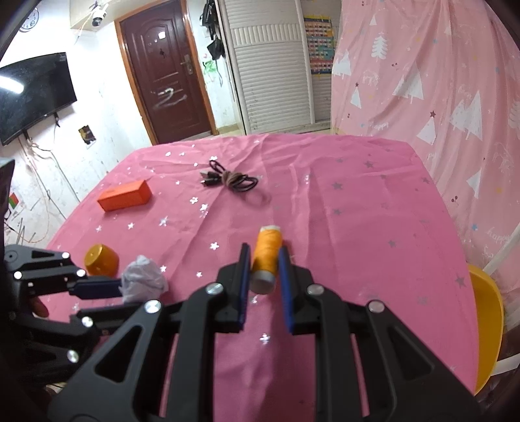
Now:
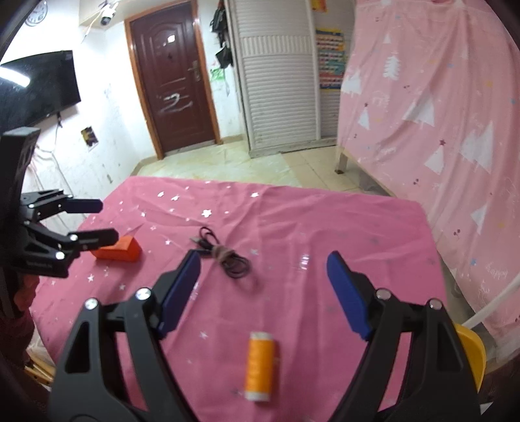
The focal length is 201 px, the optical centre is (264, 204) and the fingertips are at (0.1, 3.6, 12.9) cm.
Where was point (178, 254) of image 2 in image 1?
[190, 188]
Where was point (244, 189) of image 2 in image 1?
[246, 139]
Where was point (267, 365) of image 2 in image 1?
[276, 248]
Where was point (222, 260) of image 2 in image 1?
[231, 181]
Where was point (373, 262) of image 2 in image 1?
[370, 177]
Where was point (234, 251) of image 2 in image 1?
[241, 173]
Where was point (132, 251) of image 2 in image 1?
[143, 191]
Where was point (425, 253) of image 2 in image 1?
[418, 173]
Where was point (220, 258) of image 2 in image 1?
[229, 180]
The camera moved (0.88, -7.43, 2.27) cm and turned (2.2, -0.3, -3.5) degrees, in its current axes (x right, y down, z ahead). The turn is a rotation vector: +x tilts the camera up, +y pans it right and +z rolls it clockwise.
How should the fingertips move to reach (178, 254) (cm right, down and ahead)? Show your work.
Same point in image 1: (190, 188)
Lens distortion: too large to triangulate
Estimated depth ≈ 21.5 cm
Right of the camera ≈ -10.0 cm
Down from the camera ≈ 5.8 cm
Offset = (right, down, depth) − fingertips = (-10.0, 5.8, 21.5) − (0.1, 3.6, 12.9) = (-10.1, 2.2, 8.6) cm
Between the fingers? no
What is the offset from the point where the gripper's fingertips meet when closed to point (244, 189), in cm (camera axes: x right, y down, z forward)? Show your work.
Same point in image 1: (246, 139)
Lens distortion: too large to triangulate
Estimated depth ≈ 29.9 cm
Right of the camera = (x − centre x) × depth / focal length = (244 − 264) × 29.9 / 201 = -3.0 cm
Down from the camera = (y − centre y) × depth / focal length = (189 − 204) × 29.9 / 201 = -2.2 cm
Offset = (right, down, depth) − fingertips = (-3.0, -2.2, 29.9) − (0.1, 3.6, 12.9) = (-3.1, -5.8, 17.0) cm
Between the fingers? no
